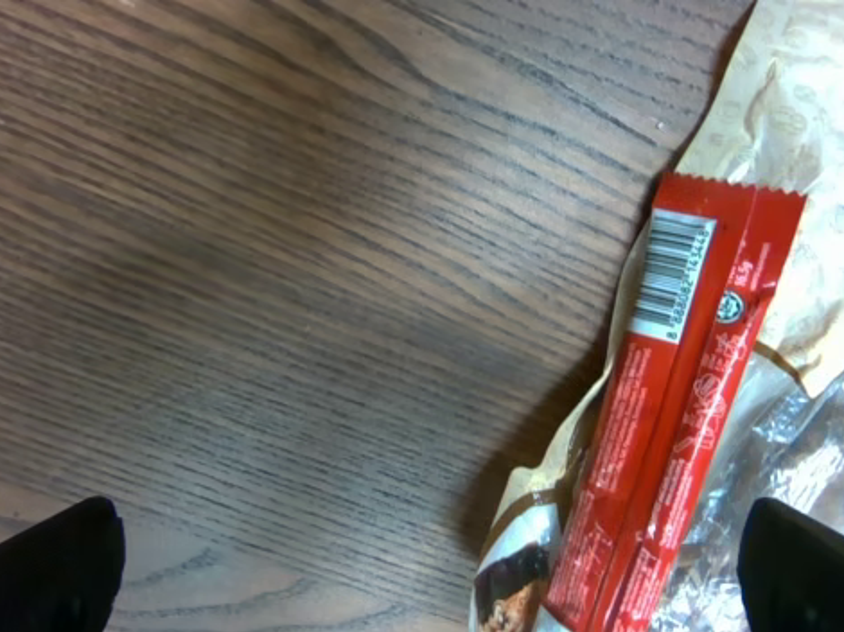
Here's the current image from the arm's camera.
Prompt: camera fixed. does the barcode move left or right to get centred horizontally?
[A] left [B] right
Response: A

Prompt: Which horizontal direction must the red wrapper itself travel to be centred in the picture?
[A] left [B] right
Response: A

